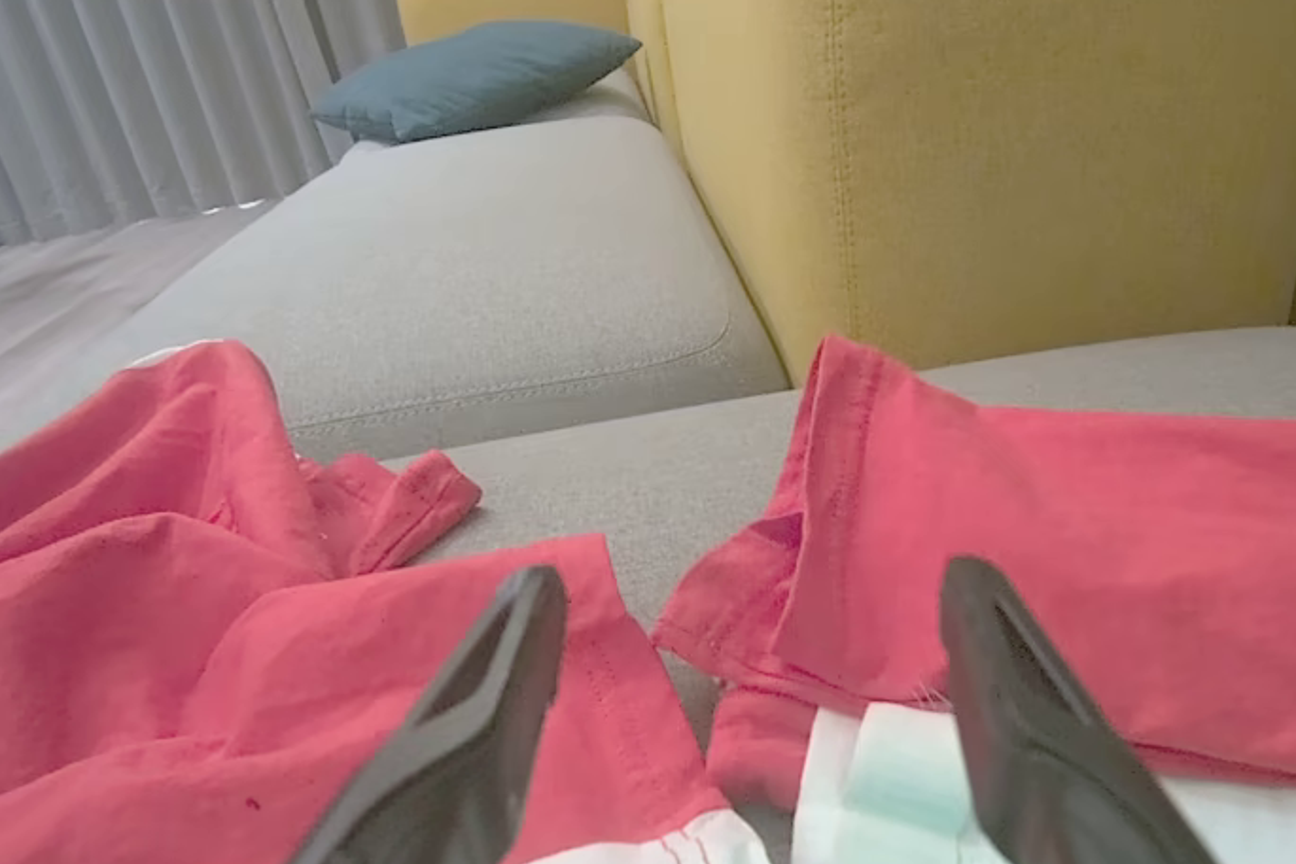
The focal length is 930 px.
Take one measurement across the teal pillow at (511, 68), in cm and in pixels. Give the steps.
True span ~ 56.4 cm
Edge pixels: (326, 122), (626, 36)
Span in pixels = sqrt((626 - 326)**2 + (122 - 36)**2) = 312 px
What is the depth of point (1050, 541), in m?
0.210
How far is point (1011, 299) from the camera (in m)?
0.539
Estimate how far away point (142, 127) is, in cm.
328.6
